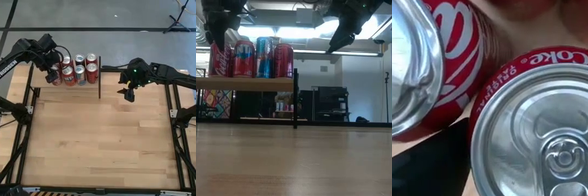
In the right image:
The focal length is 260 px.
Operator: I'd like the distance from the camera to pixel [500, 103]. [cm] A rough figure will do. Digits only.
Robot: 8
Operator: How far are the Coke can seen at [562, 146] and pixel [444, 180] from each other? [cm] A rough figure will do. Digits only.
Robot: 4
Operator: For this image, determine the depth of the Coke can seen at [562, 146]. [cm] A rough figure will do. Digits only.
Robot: 8
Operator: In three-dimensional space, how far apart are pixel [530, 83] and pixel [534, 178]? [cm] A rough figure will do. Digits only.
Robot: 3
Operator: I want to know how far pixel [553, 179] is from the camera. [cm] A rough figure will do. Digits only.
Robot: 8
